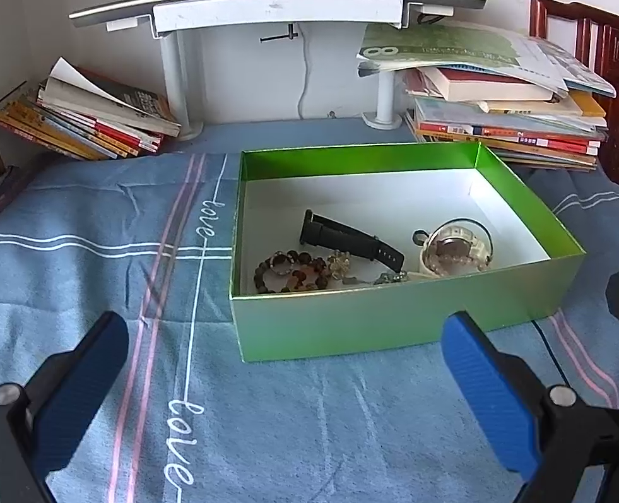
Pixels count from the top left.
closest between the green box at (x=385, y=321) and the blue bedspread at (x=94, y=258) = the green box
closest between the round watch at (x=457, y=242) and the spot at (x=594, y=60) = the round watch at (x=457, y=242)
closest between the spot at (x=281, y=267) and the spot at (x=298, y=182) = the spot at (x=281, y=267)
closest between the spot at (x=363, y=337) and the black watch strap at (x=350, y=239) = the spot at (x=363, y=337)
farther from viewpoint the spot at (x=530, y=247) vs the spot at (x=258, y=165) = the spot at (x=258, y=165)
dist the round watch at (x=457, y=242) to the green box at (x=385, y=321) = 0.13 metres
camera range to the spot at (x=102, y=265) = 0.36 metres
